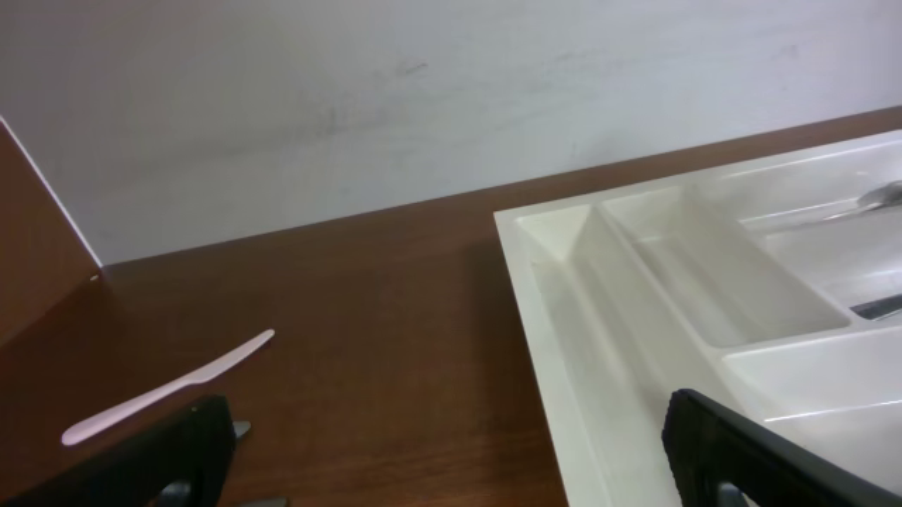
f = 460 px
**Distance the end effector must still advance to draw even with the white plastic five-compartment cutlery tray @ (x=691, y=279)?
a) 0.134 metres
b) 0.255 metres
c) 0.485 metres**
b

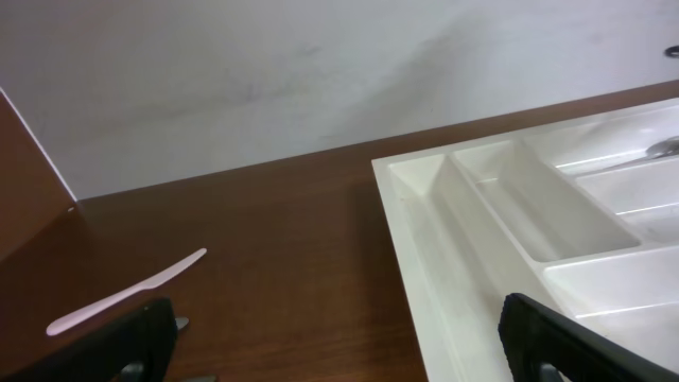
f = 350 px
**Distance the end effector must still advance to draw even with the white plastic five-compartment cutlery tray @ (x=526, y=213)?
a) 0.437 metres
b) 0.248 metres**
b

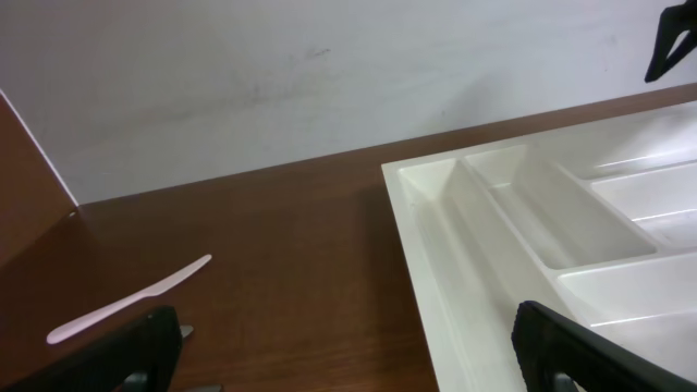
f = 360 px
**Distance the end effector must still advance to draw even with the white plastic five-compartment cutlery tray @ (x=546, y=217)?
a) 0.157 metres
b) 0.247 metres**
b

